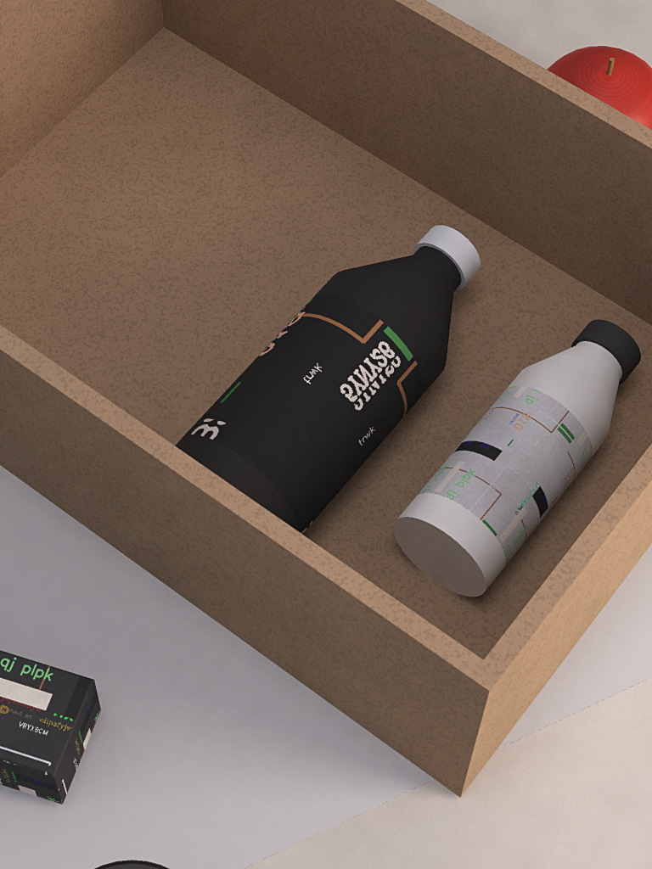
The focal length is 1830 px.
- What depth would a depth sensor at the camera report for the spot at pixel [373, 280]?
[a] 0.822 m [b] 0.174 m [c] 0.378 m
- [a] 0.822 m
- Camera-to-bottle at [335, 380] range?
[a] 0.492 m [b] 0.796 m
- [b] 0.796 m
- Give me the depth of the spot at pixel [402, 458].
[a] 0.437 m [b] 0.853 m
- [b] 0.853 m
